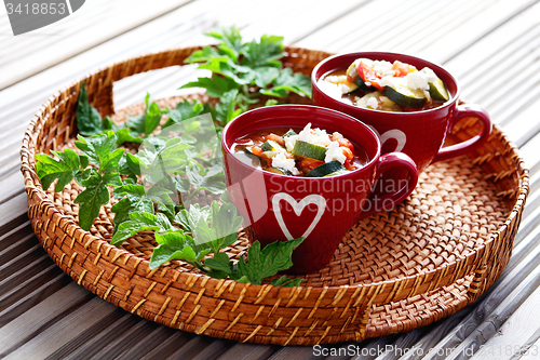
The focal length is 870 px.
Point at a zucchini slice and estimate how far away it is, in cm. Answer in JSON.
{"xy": [405, 95], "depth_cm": 72.1}
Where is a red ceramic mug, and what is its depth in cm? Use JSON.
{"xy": [310, 194], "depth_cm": 62.4}
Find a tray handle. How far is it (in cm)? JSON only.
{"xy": [125, 70], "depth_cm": 85.8}
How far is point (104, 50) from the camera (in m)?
1.060
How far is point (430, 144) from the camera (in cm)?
73.0
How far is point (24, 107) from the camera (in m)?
0.906
